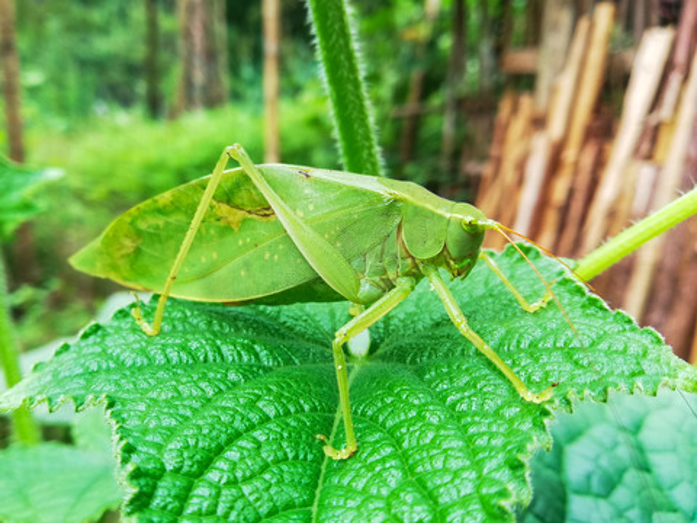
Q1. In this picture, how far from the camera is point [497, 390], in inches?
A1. 4.0 inches

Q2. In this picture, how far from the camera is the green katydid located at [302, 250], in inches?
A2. 4.8 inches

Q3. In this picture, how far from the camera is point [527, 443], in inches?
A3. 3.6 inches

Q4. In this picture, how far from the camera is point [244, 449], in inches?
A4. 3.8 inches

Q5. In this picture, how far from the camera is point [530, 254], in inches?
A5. 5.0 inches

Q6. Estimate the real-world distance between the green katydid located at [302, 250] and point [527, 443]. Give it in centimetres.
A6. 4.6 centimetres

